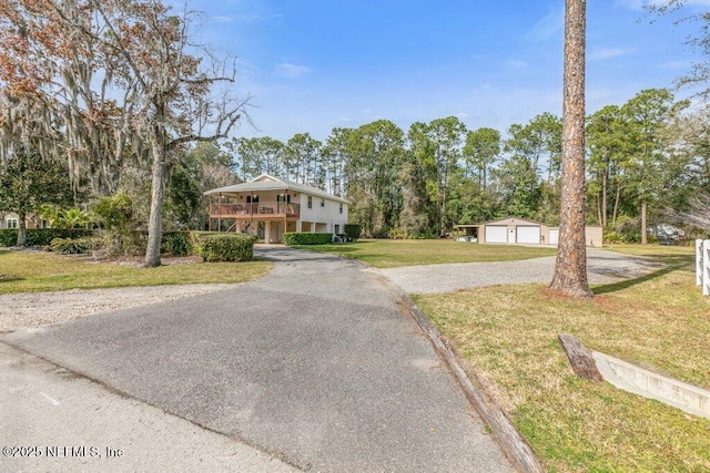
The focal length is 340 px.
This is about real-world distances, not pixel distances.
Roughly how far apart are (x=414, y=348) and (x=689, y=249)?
31.6 m

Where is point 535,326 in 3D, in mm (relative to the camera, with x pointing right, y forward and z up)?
(2504, 4703, -1248)

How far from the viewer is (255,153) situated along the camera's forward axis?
52.5 m

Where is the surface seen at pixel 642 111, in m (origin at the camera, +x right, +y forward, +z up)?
(27.74, 32.62, 12.08)

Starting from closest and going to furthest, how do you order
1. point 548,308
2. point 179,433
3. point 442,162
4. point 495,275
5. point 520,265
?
point 179,433 < point 548,308 < point 495,275 < point 520,265 < point 442,162

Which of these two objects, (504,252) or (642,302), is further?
(504,252)

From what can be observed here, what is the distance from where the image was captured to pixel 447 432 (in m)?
2.33

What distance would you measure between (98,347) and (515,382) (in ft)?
14.6

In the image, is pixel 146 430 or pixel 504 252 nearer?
pixel 146 430

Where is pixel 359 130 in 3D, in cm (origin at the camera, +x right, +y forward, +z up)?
(67, 4550, 1431)

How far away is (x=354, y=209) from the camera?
124 feet

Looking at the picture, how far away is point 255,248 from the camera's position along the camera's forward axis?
19.3 metres

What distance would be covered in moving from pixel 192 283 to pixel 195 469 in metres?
6.87

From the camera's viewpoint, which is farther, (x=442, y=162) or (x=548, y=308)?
(x=442, y=162)

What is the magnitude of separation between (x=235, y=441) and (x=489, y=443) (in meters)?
1.65

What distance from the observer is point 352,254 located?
16.5 metres

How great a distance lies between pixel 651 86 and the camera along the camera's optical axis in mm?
30547

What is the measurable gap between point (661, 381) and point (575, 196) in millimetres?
4051

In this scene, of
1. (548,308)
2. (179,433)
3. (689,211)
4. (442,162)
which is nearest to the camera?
(179,433)

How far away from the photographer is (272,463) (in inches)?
78.1

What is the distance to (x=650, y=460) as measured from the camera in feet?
6.56

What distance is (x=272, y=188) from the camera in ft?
78.8

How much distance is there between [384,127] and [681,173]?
31.5 m
